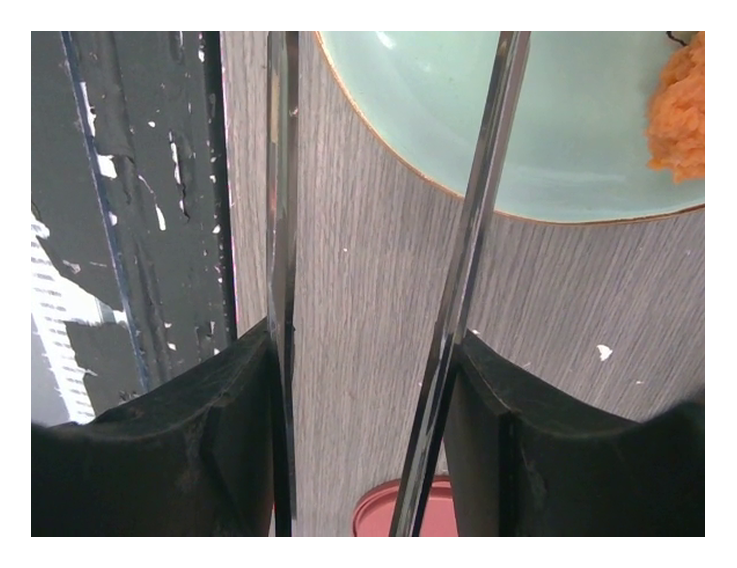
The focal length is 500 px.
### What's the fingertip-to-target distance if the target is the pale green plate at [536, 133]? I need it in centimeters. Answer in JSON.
{"answer_cm": 9.7}

